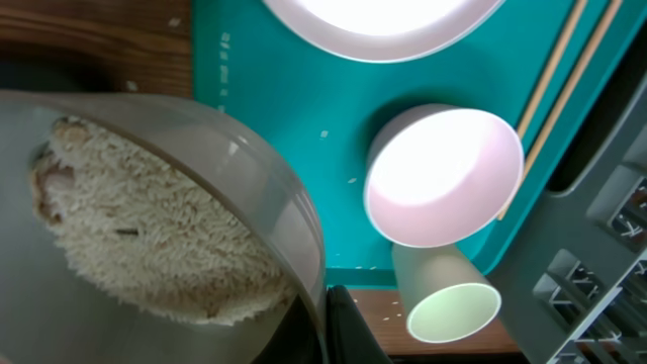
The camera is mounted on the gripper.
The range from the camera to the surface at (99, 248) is 4 inches.
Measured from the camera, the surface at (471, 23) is 8 inches away.
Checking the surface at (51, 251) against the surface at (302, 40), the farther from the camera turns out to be the surface at (302, 40).
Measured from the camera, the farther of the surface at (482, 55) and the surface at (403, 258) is the surface at (403, 258).
